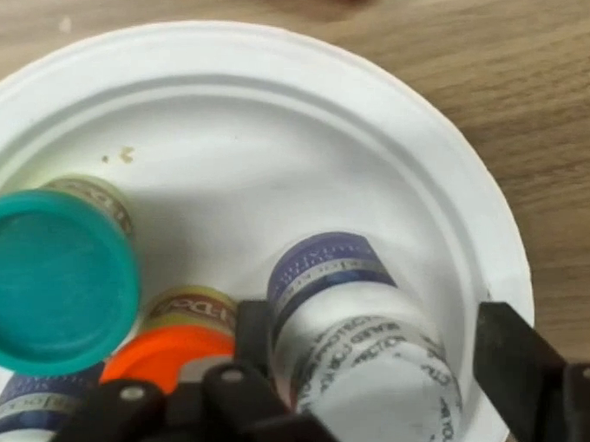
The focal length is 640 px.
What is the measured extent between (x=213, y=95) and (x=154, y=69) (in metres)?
0.019

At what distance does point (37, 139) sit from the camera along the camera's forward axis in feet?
0.627

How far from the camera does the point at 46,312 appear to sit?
0.166 m

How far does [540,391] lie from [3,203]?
130 millimetres

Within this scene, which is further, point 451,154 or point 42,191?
point 451,154

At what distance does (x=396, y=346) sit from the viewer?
142mm

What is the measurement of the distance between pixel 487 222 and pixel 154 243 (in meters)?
0.110

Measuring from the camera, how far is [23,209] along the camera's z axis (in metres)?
0.154

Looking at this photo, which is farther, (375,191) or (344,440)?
(375,191)

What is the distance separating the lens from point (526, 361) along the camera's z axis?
0.140m

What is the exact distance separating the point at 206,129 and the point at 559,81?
0.117m

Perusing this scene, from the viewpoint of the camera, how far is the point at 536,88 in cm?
21.7

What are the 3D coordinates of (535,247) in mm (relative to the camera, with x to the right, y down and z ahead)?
(86, 10, 233)

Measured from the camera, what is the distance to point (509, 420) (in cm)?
14.9

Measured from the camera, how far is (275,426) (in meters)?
0.098

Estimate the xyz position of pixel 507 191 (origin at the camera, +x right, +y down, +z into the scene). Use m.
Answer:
(0.073, -0.010, 0.226)

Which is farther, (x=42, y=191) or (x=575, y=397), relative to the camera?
(x=42, y=191)

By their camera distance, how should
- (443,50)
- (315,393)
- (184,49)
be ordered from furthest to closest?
(443,50) > (184,49) > (315,393)

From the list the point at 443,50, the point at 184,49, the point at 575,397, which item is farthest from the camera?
the point at 443,50

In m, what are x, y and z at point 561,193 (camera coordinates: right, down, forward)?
(0.092, -0.009, 0.228)

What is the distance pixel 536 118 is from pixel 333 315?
0.112 m

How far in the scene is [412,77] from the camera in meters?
0.212

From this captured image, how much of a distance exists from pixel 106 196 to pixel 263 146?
5.3cm
